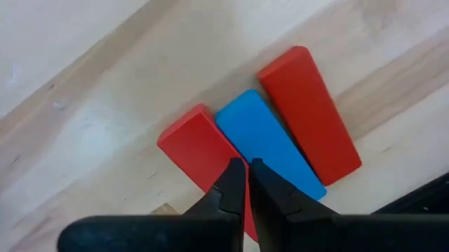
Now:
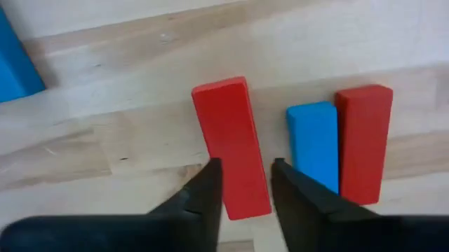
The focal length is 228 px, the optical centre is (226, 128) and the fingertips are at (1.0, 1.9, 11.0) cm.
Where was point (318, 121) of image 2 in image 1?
[250, 114]
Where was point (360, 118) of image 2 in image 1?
[289, 92]
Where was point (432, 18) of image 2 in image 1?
out of view
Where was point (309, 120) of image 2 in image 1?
[239, 117]
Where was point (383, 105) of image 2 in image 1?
[304, 67]
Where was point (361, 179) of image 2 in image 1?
[330, 151]
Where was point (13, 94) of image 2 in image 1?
out of view
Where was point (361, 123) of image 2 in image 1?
[293, 96]
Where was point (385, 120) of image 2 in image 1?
[317, 81]
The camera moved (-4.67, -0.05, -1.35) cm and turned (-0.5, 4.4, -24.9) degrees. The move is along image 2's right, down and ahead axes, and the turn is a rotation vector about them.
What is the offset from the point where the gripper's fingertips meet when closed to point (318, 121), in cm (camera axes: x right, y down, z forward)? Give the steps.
In image 1: (250, 114)
Lens distortion: small
Corrected for the turn = (250, 114) rotated by (0.5, -4.4, 24.9) degrees = (237, 120)
Disparity in x = 237 − 318 = -81 px
Pixels from centre = 237 − 226 = 11 px
Depth = (focal length × move right − pixels from centre × move ahead) ÷ disparity = (228 × (-4.67) − 11 × (-1.35)) ÷ (-81) = (-1064.76 − (-14.85)) ÷ (-81) = -1049.91 ÷ (-81) = 13.0 cm
Right of the camera = (x − centre x) × depth ÷ focal length = (318 − 226) × 13.0 ÷ 228 = 5.2 cm
Down from the camera = (y − centre y) × depth ÷ focal length = (121 − 128) × 13.0 ÷ 228 = -0.4 cm
Offset = (right, down, depth) − fingertips = (5.2, -0.4, 13.0) − (1.0, 1.9, 11.0) = (4.2, -2.3, 2.0) cm
If I closed now, would that point be between the fingertips? no
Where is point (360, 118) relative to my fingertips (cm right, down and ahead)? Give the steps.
In image 1: (289, 92)
Lens distortion: small
Corrected for the turn = (289, 92) rotated by (0.5, -4.4, 24.9) degrees = (281, 116)
Disparity in x = 281 − 360 = -79 px
Pixels from centre = 281 − 226 = 55 px
Depth = (focal length × move right − pixels from centre × move ahead) ÷ disparity = (228 × (-4.67) − 55 × (-1.35)) ÷ (-79) = (-1064.76 − (-74.25)) ÷ (-79) = -990.51 ÷ (-79) = 12.5 cm
Right of the camera = (x − centre x) × depth ÷ focal length = (360 − 226) × 12.5 ÷ 228 = 7.3 cm
Down from the camera = (y − centre y) × depth ÷ focal length = (118 − 128) × 12.5 ÷ 228 = -0.5 cm
Offset = (right, down, depth) − fingertips = (7.3, -0.5, 12.5) − (1.0, 1.9, 11.0) = (6.3, -2.4, 1.5) cm
If I closed now, would that point be between the fingertips? no
